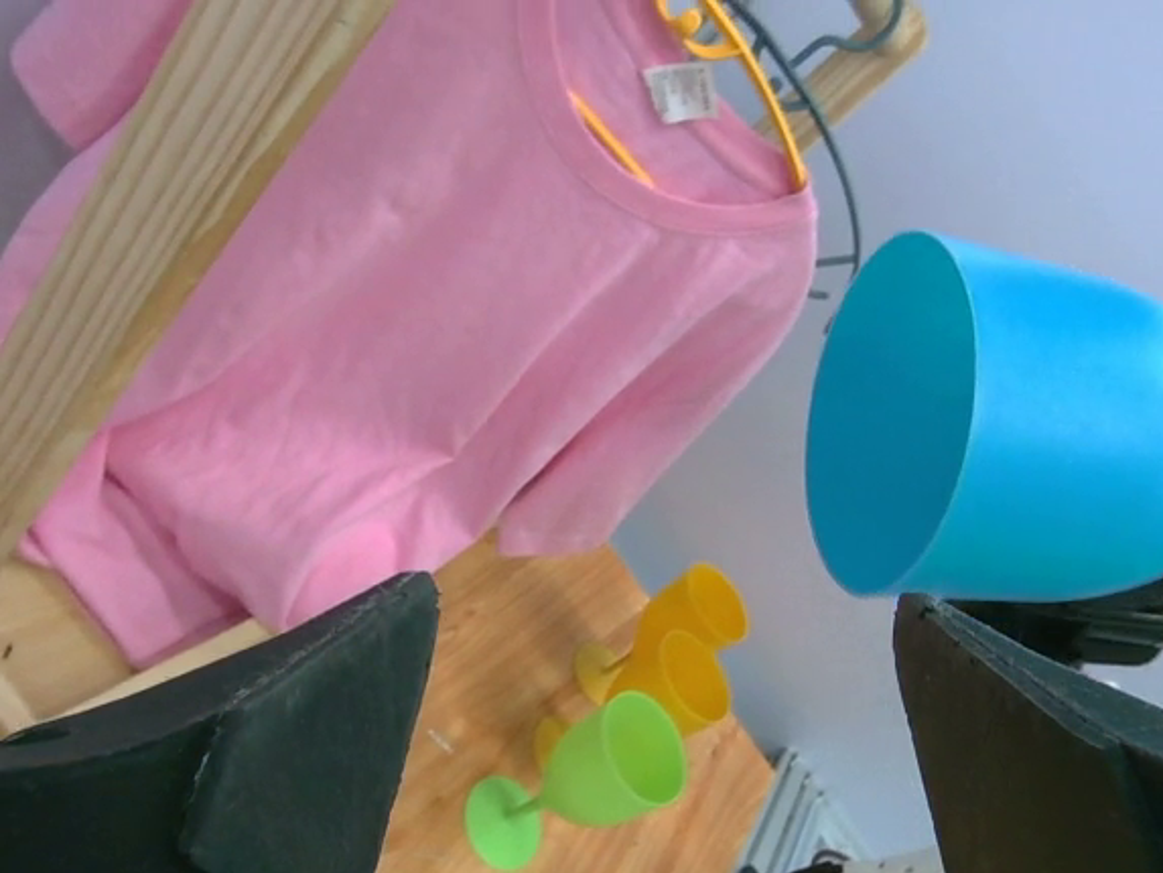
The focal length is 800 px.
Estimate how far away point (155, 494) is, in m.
0.522
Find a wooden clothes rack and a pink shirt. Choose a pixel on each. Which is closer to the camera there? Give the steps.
Wooden clothes rack: at (250, 70), depth ≈ 25.0 cm
Pink shirt: at (457, 333), depth ≈ 51.2 cm
Comparison: 25.0 < 51.2
Closer: wooden clothes rack
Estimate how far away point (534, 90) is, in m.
0.426
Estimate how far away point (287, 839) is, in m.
0.093
